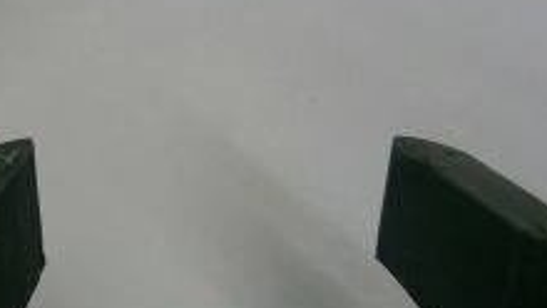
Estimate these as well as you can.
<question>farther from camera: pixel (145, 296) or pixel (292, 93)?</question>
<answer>pixel (292, 93)</answer>
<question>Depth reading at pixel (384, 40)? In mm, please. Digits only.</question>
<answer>181</answer>
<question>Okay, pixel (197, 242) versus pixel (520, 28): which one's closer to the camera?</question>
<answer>pixel (197, 242)</answer>
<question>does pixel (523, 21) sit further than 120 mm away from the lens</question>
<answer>yes</answer>
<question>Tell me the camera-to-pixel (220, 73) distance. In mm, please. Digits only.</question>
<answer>183</answer>
